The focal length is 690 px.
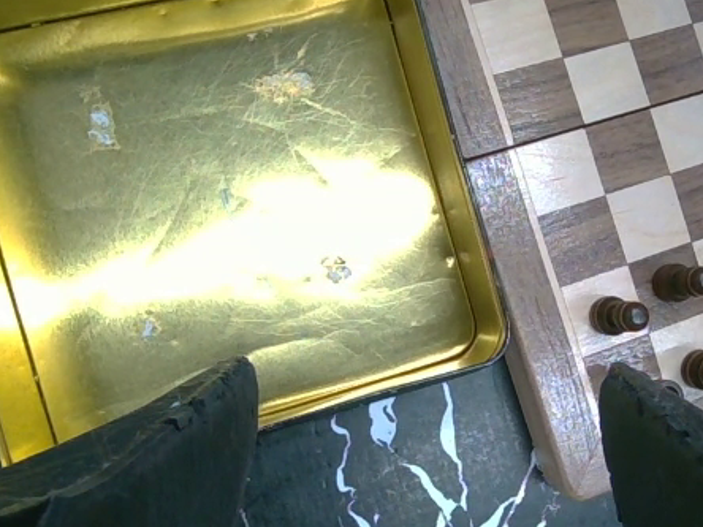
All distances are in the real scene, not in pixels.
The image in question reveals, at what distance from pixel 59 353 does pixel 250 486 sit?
0.291ft

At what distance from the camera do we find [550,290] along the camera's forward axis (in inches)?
10.38

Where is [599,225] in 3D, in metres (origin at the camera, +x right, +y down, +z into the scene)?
(0.100, -0.015, 0.267)

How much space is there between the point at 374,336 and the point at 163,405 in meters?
0.169

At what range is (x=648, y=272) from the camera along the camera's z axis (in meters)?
0.267

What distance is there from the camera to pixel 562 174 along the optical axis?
0.267 m

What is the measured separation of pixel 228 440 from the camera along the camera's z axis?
130 mm

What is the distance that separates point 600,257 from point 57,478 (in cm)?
22.8

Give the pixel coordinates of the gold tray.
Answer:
[190, 192]

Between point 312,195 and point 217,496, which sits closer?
point 217,496

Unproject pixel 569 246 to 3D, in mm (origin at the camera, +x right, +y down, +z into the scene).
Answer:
(87, -7, 266)

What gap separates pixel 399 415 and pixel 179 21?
18.0 cm

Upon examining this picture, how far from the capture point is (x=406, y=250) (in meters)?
0.282

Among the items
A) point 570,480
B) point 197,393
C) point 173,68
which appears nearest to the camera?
point 197,393

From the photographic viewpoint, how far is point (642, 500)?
0.110 metres

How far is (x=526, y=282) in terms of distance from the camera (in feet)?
0.864

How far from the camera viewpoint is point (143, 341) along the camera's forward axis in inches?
10.77

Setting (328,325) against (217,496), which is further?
(328,325)
